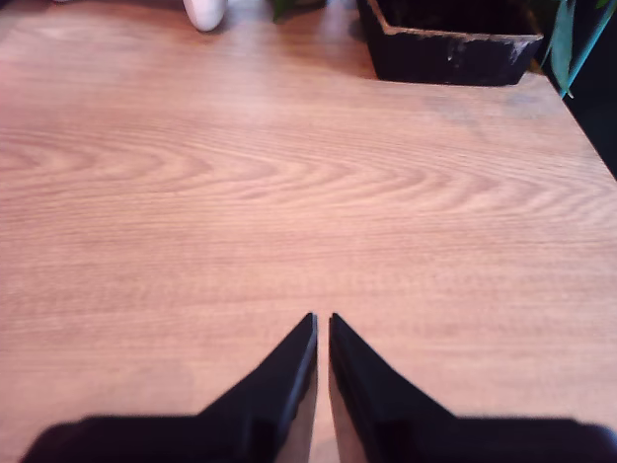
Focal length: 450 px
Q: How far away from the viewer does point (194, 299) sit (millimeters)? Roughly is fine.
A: The depth is 213 mm.
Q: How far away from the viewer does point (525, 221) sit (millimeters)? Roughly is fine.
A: The depth is 263 mm.
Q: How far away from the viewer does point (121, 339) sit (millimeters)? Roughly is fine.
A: The depth is 198 mm.
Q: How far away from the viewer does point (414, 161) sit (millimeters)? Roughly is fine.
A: The depth is 290 mm.
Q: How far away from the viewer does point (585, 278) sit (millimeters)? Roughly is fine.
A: The depth is 240 mm.
